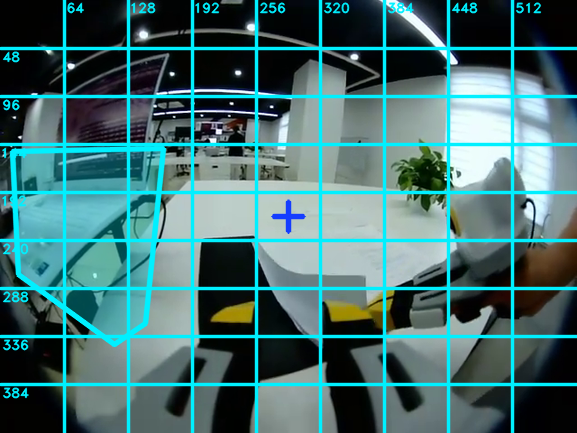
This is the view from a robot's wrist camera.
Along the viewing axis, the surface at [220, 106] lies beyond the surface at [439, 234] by five hundred seven centimetres.
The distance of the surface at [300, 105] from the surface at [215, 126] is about two hundred eighty-five centimetres.
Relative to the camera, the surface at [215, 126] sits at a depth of four hundred forty-three centimetres.
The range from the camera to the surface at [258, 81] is four hundred one centimetres.
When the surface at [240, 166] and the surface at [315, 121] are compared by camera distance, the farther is the surface at [240, 166].
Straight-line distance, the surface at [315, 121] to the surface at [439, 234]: two hundred sixty-seven centimetres.
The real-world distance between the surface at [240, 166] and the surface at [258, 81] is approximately two hundred thirty-eight centimetres.
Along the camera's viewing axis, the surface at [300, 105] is two hundred seventy-two centimetres out.
